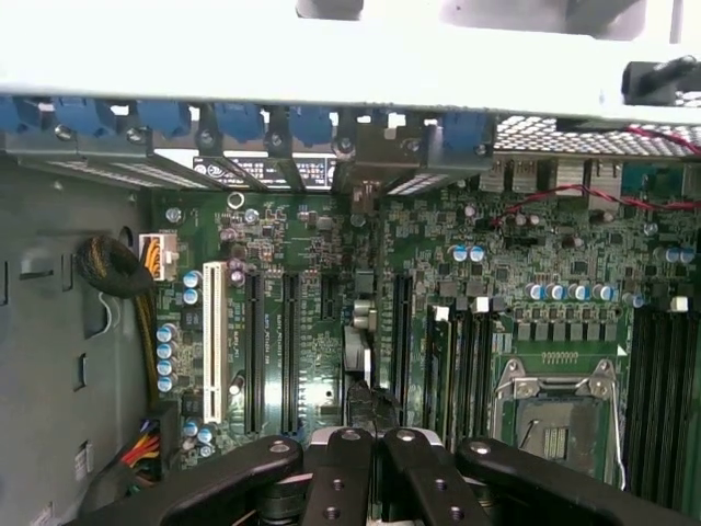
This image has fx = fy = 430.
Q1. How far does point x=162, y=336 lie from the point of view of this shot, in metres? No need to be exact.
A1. Around 0.23 metres.

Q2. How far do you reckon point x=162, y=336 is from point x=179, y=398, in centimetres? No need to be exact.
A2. Around 4 centimetres.

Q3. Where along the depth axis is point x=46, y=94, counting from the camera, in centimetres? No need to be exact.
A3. About 8 centimetres from the camera.

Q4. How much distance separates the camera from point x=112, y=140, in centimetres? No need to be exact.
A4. I'd say 12 centimetres.

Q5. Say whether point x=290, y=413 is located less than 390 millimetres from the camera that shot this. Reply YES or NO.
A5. YES

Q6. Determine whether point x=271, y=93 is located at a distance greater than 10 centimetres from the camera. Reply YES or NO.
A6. NO

